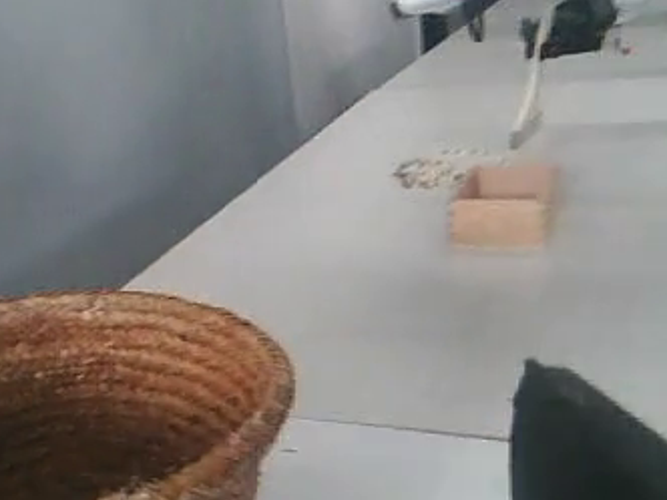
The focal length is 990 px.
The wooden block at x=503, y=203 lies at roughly 125cm from the camera.
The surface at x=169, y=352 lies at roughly 57cm from the camera.
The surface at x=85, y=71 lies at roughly 143cm from the camera.
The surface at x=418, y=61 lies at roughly 262cm from the camera.
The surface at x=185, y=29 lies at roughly 170cm from the camera.
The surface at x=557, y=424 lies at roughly 11cm from the camera.
